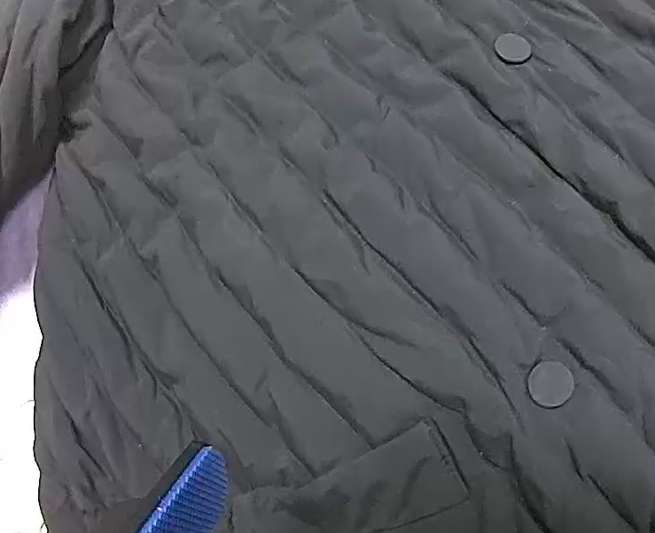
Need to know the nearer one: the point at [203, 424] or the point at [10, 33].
point at [203, 424]
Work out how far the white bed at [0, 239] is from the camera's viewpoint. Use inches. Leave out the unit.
11.1
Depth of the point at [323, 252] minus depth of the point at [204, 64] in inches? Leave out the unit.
-1.2
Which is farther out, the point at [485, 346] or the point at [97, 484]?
point at [97, 484]
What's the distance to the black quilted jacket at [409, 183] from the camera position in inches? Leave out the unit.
7.7
